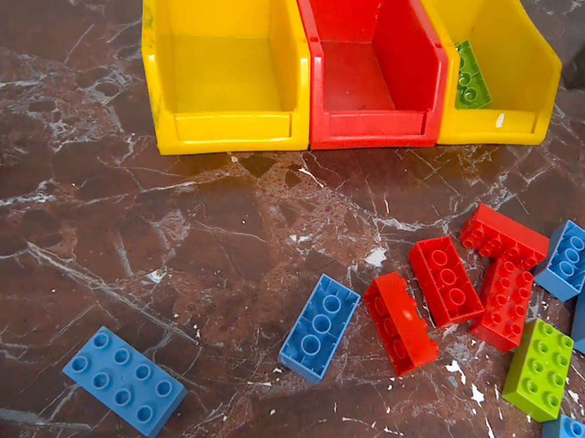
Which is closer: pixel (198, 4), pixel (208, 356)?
pixel (208, 356)
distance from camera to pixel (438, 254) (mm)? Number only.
296
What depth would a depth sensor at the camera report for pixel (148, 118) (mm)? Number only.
356
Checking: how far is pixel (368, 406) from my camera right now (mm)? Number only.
247
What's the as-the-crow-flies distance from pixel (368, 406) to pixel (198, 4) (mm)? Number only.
376
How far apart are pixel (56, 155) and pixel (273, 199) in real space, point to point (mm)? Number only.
176
